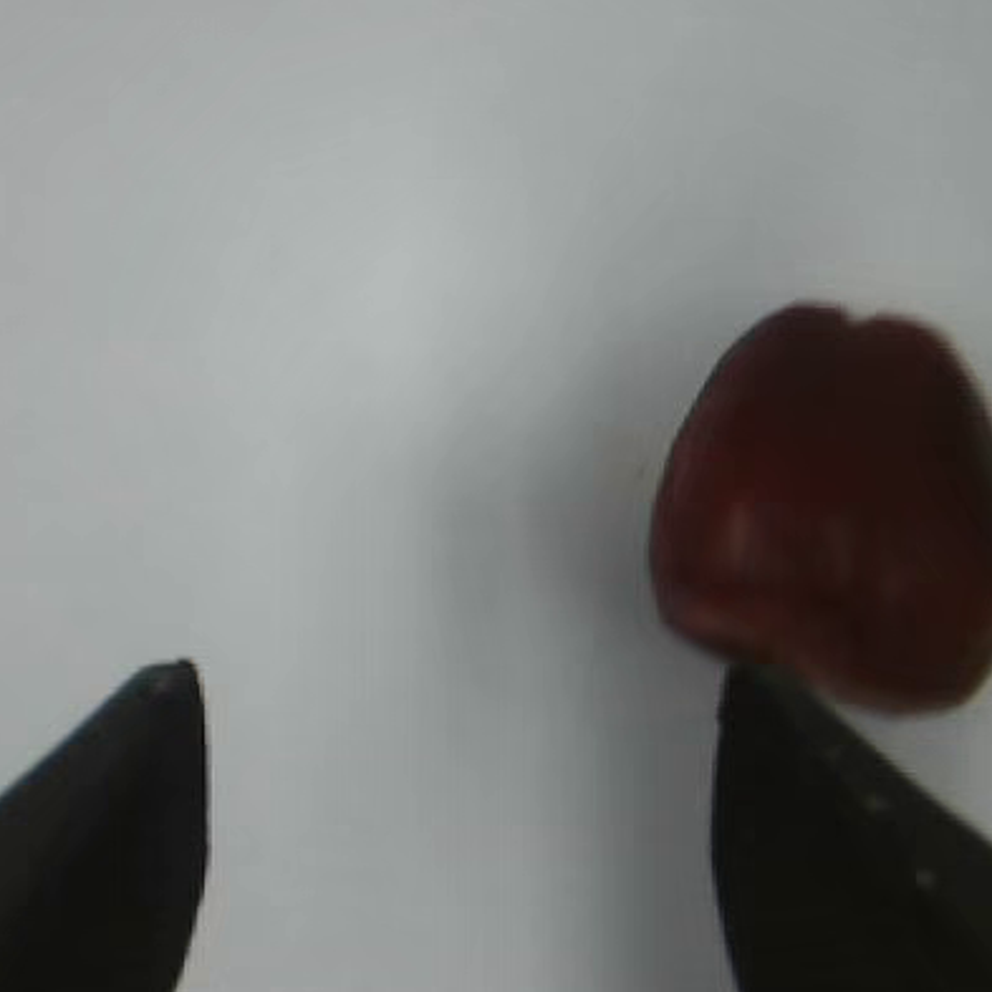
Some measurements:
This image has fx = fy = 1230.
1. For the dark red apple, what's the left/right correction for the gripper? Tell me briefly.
Maybe 7.2 cm to the right.
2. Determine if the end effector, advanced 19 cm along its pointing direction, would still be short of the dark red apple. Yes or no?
no
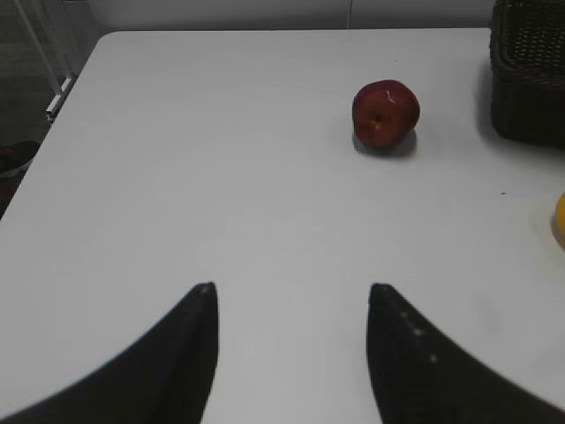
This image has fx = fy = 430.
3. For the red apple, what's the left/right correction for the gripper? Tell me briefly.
Maybe 10.2 cm to the right.
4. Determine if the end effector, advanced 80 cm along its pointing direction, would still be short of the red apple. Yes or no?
no
